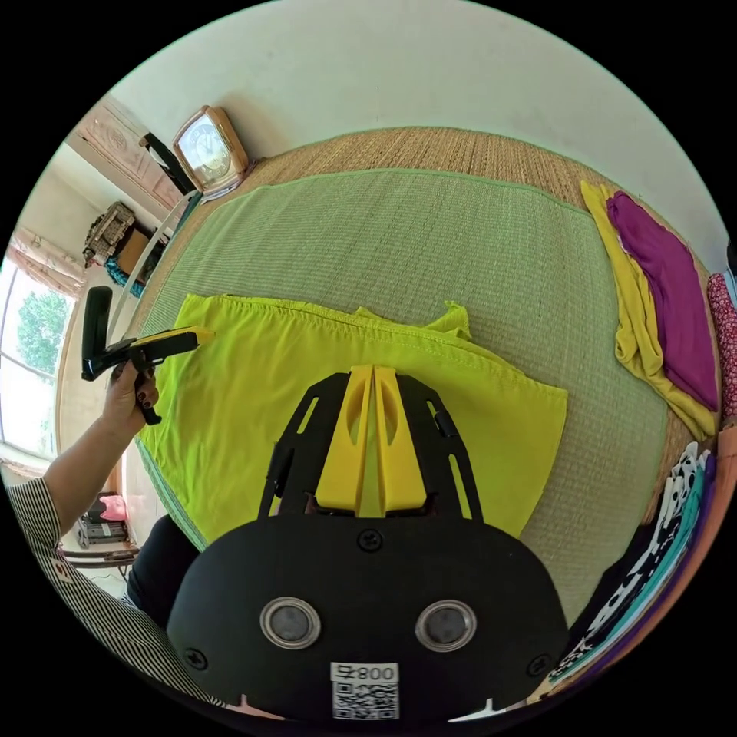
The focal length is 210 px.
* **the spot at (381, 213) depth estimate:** 29.8 centimeters
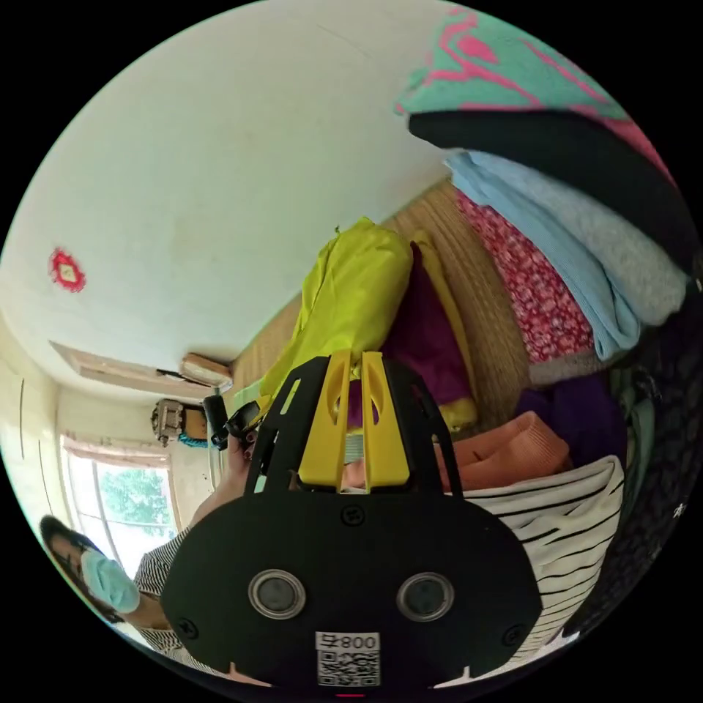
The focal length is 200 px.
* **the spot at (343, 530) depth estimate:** 4.1 centimeters
